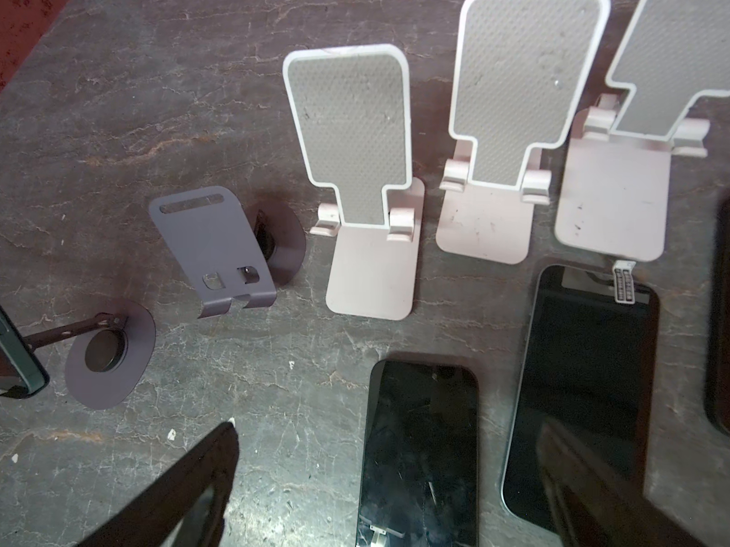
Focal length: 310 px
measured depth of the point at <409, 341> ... 8.7 in
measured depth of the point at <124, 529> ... 2.5 in
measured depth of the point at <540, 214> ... 8.8 in
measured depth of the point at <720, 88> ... 6.0 in
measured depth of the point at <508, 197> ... 8.9 in
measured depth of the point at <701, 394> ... 6.8 in
